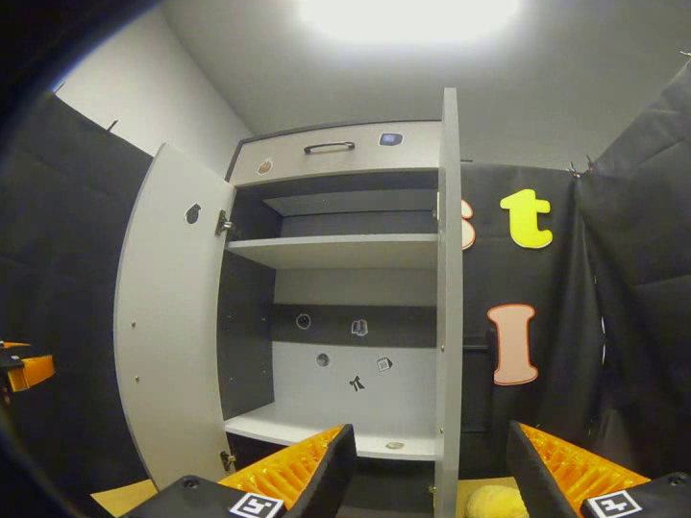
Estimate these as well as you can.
Operator: How far does the camera sit from point x=303, y=221 (m)?
Robot: Approximately 0.947 metres.
Operator: Given point x=212, y=104 and point x=568, y=352, return the one closer to the camera.
Robot: Point x=568, y=352.
Operator: So which is further, point x=304, y=266 or point x=333, y=76?
Robot: Point x=333, y=76.
Operator: Looking at this photo, what's the depth of point x=495, y=183 (m)?
Robot: Approximately 1.238 metres.
Operator: distance from camera to point x=581, y=114 (m)?
Robot: Approximately 1.142 metres.
Operator: What's the as-the-crow-flies distance from point x=581, y=114 to point x=495, y=183 (m)?
Robot: Approximately 0.771 metres.
